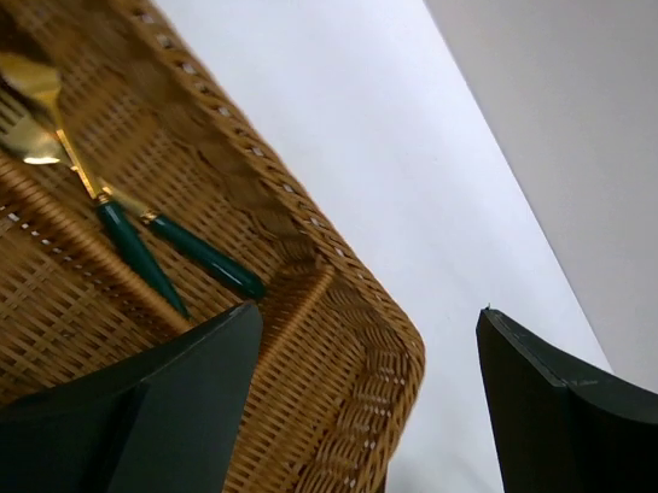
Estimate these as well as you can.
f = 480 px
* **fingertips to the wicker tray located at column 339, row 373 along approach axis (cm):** 9
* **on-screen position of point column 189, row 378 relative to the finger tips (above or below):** below
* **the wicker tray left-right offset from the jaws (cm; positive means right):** -3
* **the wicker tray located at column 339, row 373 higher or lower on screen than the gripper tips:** lower
